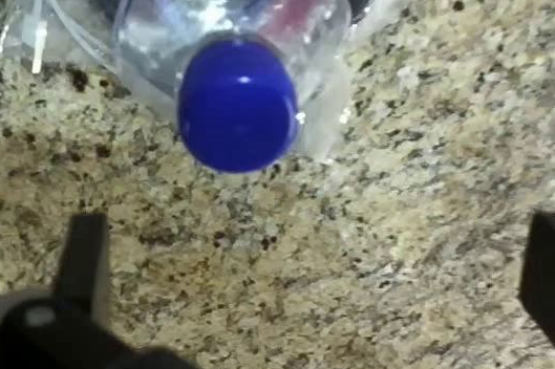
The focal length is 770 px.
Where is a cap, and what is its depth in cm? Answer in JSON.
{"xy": [236, 91], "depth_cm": 18.1}
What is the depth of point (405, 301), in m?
0.45
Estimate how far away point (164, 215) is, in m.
0.42
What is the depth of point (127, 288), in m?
0.45
